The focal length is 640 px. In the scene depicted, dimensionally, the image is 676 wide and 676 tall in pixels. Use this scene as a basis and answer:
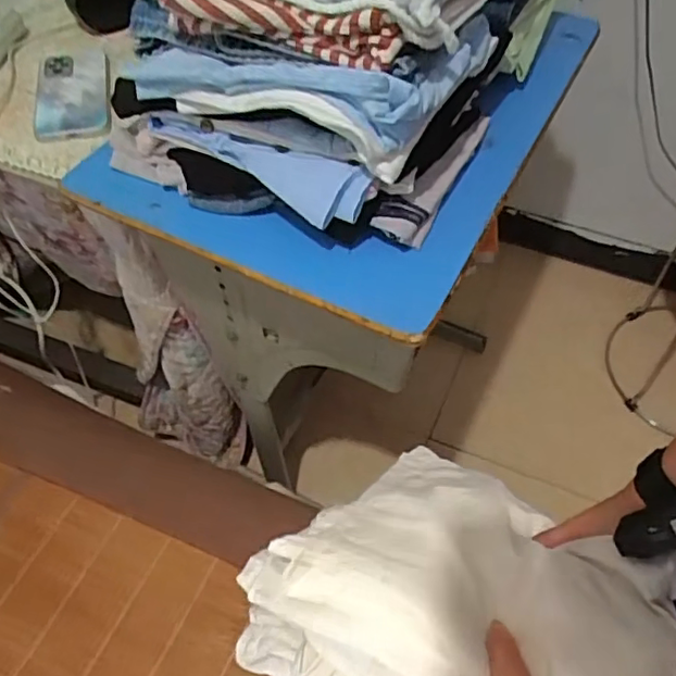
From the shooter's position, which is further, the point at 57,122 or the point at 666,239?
the point at 666,239

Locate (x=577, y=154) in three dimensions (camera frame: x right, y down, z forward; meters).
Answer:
(0.534, -0.408, 1.352)

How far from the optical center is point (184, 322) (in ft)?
2.926

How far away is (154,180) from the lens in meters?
0.644

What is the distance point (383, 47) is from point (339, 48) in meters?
0.036

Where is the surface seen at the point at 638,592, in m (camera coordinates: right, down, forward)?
(0.231, 0.195, 0.480)

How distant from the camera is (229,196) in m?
0.607

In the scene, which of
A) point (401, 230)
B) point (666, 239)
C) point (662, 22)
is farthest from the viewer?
point (666, 239)

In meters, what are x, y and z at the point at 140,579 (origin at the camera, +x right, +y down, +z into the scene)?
(-0.220, 0.272, 0.763)

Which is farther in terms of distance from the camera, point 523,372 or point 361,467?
point 523,372

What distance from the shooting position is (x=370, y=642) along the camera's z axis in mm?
432

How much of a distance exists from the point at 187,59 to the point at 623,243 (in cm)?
129.4

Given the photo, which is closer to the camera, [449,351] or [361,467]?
[361,467]

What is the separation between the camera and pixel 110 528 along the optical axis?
0.805 metres

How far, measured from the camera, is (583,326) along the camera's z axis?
1.546m

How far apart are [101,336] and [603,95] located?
49.20 inches

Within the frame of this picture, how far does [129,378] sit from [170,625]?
629 millimetres

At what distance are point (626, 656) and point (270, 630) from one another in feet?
0.893

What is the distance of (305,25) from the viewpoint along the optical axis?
0.484 m

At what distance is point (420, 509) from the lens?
537 millimetres

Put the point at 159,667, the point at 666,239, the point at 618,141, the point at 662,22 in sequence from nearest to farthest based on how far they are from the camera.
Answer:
the point at 159,667 → the point at 662,22 → the point at 618,141 → the point at 666,239

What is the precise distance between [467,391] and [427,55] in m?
1.114

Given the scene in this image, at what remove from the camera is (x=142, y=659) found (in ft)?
2.360
